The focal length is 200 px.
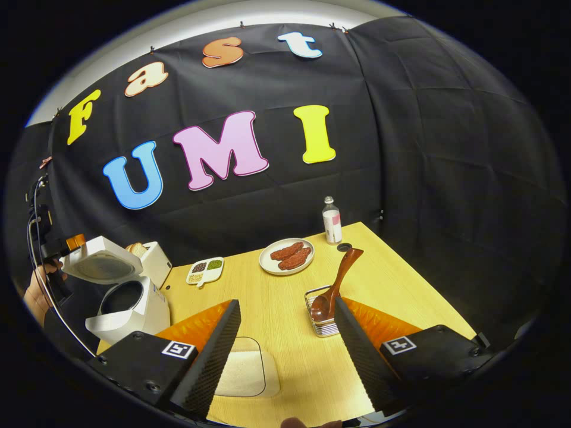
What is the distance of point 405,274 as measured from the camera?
43.0 centimetres

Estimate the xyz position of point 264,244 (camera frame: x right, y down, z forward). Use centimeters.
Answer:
(-9.7, 16.2, 88.7)

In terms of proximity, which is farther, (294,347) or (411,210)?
(411,210)

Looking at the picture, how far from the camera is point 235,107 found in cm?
65.4

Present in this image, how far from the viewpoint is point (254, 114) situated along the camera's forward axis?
0.683 m

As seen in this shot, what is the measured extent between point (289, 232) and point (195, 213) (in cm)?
44.6

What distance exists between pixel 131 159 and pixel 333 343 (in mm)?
1040

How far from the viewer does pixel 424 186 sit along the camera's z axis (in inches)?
26.41

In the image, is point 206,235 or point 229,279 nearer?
point 229,279

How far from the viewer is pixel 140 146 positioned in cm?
59.8

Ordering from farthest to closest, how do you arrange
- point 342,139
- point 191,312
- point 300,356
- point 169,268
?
point 342,139, point 169,268, point 191,312, point 300,356

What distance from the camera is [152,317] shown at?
0.309 m

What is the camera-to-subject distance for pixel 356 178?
87.7 centimetres

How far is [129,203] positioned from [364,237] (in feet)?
3.415

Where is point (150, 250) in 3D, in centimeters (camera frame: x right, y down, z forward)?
(-55.5, 16.7, 62.1)

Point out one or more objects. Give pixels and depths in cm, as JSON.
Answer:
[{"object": "chopstick holder", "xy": [321, 321], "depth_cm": 29.8}, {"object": "table", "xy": [408, 296], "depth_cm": 35.4}]

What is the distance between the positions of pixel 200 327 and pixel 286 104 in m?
0.869

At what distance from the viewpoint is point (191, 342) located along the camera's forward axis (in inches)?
2.73
